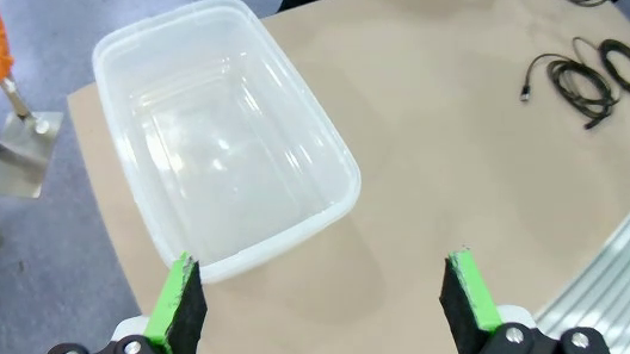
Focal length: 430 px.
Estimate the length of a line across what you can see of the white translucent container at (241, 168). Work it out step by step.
True size ≈ 21.1 cm
Edges: (126, 175), (310, 93)
Size in pixels = √((310 - 126)² + (175 - 93)²) = 201 px
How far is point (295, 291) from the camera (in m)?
0.47
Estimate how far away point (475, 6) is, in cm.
77.9
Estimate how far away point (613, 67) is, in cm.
74.1
